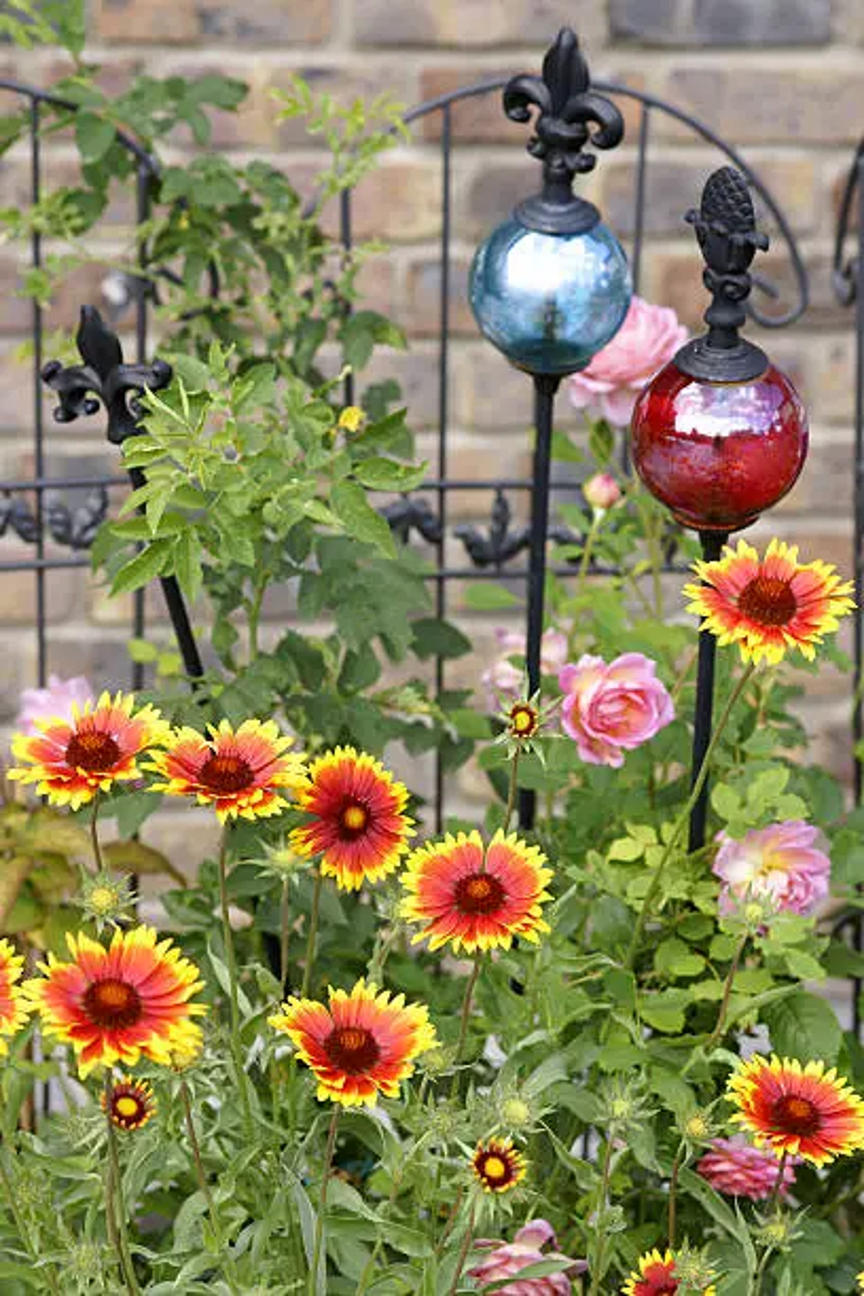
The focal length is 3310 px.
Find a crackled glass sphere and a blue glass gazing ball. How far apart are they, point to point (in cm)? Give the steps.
Crackled glass sphere: at (718, 445), depth ~ 191.0 cm
Blue glass gazing ball: at (549, 295), depth ~ 198.5 cm
Gap across the image ~ 13.4 cm
Depth gap = 198.5 - 191.0 = 7.5 cm
Straight-line distance = sqrt(gap across the image**2 + depth gap**2) = sqrt(13.4**2 + 7.5**2) = 15.4 cm
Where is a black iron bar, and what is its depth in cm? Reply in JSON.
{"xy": [441, 428], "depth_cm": 255.6}
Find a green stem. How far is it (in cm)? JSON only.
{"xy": [231, 979], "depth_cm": 173.9}
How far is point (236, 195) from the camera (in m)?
2.33
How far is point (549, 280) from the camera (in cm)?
198.2
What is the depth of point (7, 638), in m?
2.90
